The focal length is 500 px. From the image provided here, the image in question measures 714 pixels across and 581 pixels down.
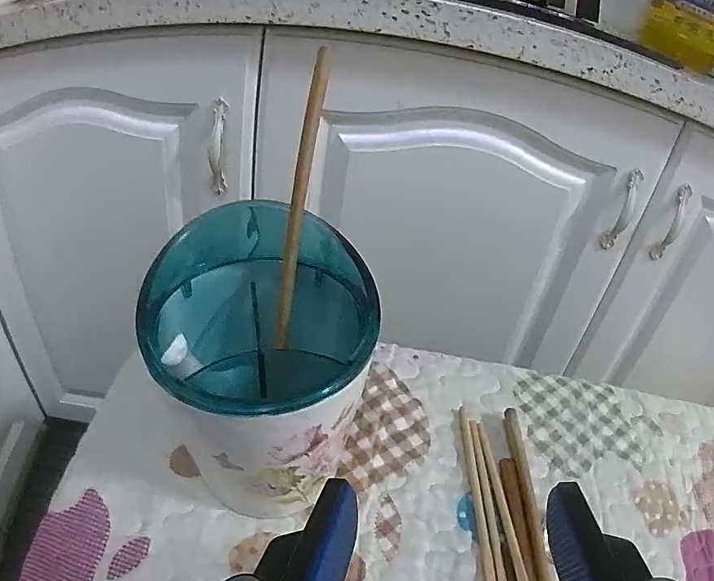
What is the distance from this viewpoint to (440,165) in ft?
1.686

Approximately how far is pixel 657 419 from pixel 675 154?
30.5 cm

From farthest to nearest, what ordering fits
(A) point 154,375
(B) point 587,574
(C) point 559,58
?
(C) point 559,58, (A) point 154,375, (B) point 587,574

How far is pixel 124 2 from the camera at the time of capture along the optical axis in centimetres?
39.4

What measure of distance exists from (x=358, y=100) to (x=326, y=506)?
0.443 m

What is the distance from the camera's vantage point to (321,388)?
0.212 meters

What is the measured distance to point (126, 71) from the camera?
458 mm

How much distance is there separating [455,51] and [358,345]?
33.2 cm

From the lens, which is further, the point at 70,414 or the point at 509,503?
the point at 70,414

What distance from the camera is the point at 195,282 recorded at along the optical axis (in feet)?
0.894

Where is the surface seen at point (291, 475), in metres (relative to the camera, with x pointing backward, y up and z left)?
(-0.242, -0.091, 0.035)

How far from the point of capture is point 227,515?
0.901 feet

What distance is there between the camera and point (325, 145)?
509 mm

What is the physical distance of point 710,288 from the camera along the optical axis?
567 millimetres

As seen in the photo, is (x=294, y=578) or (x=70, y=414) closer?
(x=294, y=578)

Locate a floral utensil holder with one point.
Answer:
(261,349)

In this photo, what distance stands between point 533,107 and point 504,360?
356mm

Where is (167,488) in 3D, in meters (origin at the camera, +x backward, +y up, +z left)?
(-0.284, -0.117, 0.124)
